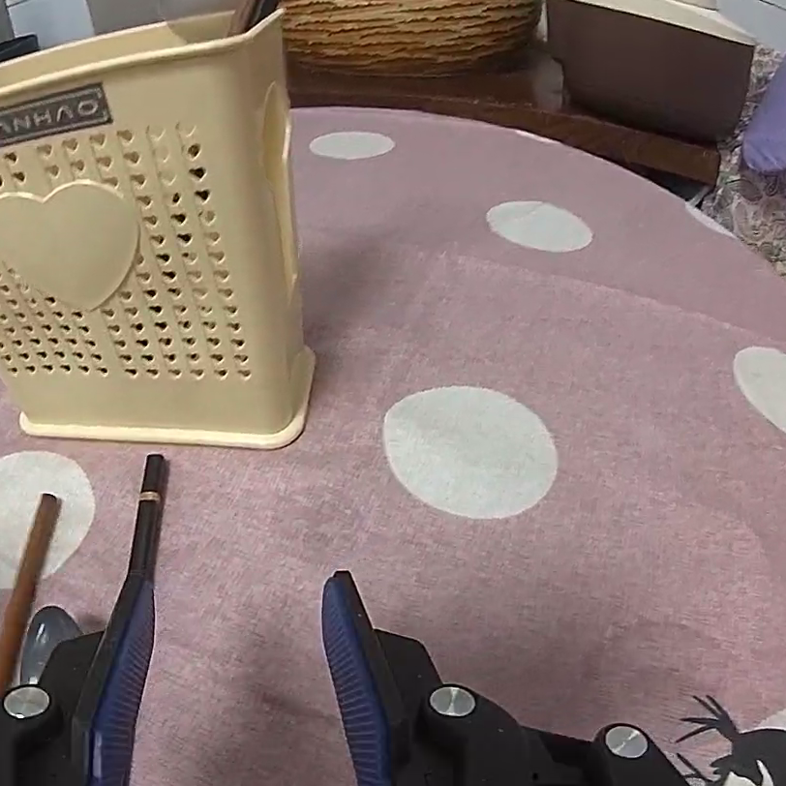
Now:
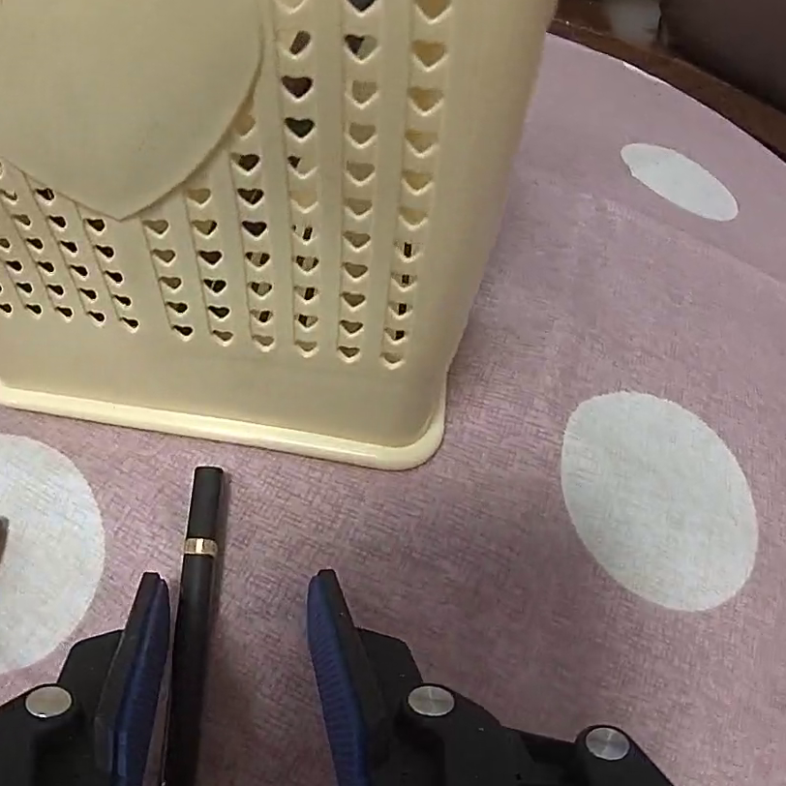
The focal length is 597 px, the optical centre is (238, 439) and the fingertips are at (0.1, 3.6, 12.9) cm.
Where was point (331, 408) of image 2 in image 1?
[225, 416]
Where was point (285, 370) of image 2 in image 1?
[192, 394]
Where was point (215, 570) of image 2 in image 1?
[157, 510]
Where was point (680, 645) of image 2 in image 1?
[478, 540]
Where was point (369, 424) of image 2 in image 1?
[250, 423]
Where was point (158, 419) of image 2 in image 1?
[125, 433]
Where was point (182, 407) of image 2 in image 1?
[138, 423]
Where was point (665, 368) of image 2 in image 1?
[484, 367]
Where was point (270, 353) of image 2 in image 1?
[180, 380]
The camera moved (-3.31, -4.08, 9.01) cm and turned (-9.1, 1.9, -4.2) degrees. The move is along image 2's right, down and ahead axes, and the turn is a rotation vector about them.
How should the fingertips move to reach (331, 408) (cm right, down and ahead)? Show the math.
Match in image 1: (225, 416)
Lens distortion: small
With the camera's turn undone = (225, 416) rotated by (9.1, -1.9, 4.2) degrees = (210, 318)
Disparity in x = 210 − 331 = -121 px
Pixels from centre = 210 − 238 = -28 px
Depth = (focal length × move right − pixels from centre × move ahead) ÷ disparity = (597 × (-3.31) − (-28) × 9.01) ÷ (-121) = (-1976.07 − (-252.28)) ÷ (-121) = -1723.79 ÷ (-121) = 14.2 cm
Right of the camera = (x − centre x) × depth ÷ focal length = (331 − 238) × 14.2 ÷ 597 = 2.2 cm
Down from the camera = (y − centre y) × depth ÷ focal length = (408 − 439) × 14.2 ÷ 597 = -0.7 cm
Offset = (right, down, depth) − fingertips = (2.2, -0.7, 14.2) − (0.1, 3.6, 12.9) = (2.1, -4.3, 1.3) cm
If I closed now, would that point be between the fingertips? no
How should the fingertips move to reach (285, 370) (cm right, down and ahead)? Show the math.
Match in image 1: (192, 394)
Lens distortion: small
With the camera's turn undone = (192, 394) rotated by (9.1, -1.9, 4.2) degrees = (178, 292)
Disparity in x = 178 − 285 = -107 px
Pixels from centre = 178 − 238 = -60 px
Depth = (focal length × move right − pixels from centre × move ahead) ÷ disparity = (597 × (-3.31) − (-60) × 9.01) ÷ (-107) = (-1976.07 − (-540.6)) ÷ (-107) = -1435.47 ÷ (-107) = 13.4 cm
Right of the camera = (x − centre x) × depth ÷ focal length = (285 − 238) × 13.4 ÷ 597 = 1.1 cm
Down from the camera = (y − centre y) × depth ÷ focal length = (370 − 439) × 13.4 ÷ 597 = -1.5 cm
Offset = (right, down, depth) − fingertips = (1.1, -1.5, 13.4) − (0.1, 3.6, 12.9) = (1.0, -5.1, 0.5) cm
If I closed now, would that point be between the fingertips? no
